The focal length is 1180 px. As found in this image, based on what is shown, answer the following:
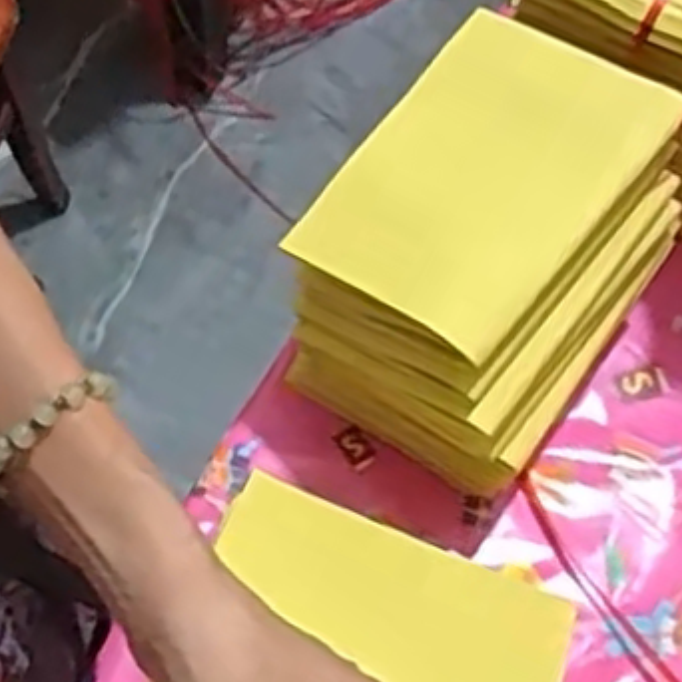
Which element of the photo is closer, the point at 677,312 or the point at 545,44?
the point at 545,44

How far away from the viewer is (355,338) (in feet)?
1.822

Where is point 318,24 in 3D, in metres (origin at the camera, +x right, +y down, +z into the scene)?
(-0.033, -0.430, 1.612)

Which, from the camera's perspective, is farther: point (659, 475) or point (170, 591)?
point (659, 475)

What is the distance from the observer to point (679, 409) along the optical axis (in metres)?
0.652

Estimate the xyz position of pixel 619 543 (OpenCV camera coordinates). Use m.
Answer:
(0.137, 0.101, 0.618)

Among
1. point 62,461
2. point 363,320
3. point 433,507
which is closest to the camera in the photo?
point 62,461

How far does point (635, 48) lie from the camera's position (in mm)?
588

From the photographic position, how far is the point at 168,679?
38.2cm

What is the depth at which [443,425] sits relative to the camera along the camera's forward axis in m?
0.552

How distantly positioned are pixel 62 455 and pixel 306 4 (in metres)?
1.330

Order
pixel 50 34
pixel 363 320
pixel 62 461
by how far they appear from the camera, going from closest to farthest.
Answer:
1. pixel 62 461
2. pixel 363 320
3. pixel 50 34

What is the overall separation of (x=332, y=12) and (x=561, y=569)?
3.785 ft

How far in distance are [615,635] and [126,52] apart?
1.160 meters

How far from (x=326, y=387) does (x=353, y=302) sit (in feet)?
0.277

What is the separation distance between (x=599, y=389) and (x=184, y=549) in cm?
32.8

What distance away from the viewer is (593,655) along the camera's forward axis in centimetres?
60.2

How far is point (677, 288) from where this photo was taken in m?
0.676

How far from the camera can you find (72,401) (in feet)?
1.264

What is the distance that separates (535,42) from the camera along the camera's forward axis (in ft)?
1.855

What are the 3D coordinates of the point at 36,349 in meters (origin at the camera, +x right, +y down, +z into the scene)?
(-0.101, 0.003, 0.385)

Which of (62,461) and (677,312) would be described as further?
(677,312)

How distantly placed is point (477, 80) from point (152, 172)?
3.403 ft
